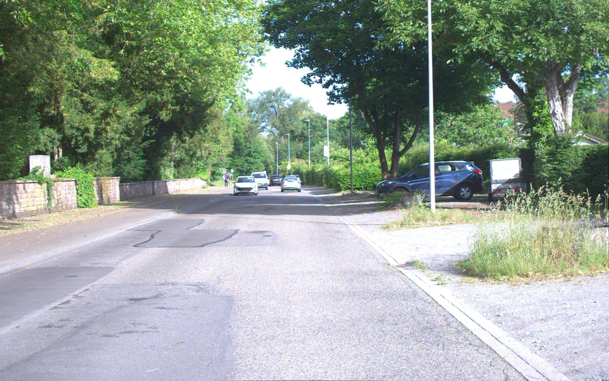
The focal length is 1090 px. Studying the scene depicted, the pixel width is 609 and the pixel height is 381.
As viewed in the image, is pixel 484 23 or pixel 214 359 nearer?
pixel 214 359

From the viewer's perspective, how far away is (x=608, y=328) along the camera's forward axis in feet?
32.4

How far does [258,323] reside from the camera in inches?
431

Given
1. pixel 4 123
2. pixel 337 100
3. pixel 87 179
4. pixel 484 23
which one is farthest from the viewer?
pixel 337 100

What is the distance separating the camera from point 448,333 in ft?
33.5

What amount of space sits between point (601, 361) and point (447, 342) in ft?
4.93

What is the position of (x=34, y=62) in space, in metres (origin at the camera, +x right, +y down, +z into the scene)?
(-8.00, -3.68, 32.45)

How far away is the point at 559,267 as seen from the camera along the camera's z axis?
1408 centimetres

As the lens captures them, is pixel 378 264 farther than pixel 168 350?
Yes

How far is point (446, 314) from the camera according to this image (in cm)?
1157

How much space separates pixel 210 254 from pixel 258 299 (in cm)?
710

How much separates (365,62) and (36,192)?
2250 cm

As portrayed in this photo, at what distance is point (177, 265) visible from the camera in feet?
57.7

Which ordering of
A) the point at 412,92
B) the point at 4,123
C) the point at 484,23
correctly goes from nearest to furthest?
1. the point at 484,23
2. the point at 4,123
3. the point at 412,92

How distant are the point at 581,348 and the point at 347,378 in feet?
7.45

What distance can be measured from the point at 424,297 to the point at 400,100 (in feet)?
136

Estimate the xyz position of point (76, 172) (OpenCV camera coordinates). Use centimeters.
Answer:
(-985, -62, 4735)

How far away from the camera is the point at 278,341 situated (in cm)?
970

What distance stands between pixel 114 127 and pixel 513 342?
40.9 m

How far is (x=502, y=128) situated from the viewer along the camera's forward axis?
218ft

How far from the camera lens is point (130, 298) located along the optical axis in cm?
1299

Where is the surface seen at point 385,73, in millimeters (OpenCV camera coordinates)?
(4712, -6418, 61858)

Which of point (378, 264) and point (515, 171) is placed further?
point (515, 171)
